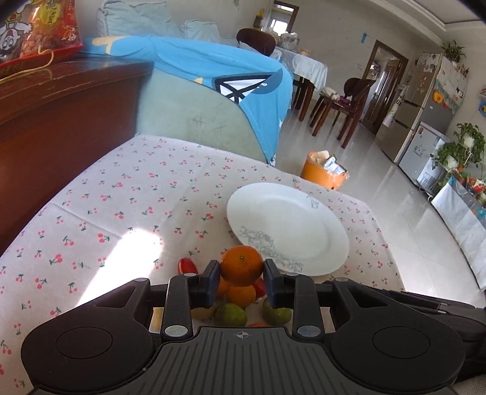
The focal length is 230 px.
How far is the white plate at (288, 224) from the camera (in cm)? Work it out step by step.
Actual span ≈ 20.7 cm
Edges: (234, 191), (343, 264)
Apparent span = √((343 - 234)² + (264 - 191)²) = 131 px
Distance from the camera = focal length · actual span / apparent span = 230 · 20.7 / 131 = 36.3 cm
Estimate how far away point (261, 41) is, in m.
1.636
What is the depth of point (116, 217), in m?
0.269
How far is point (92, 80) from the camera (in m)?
0.241
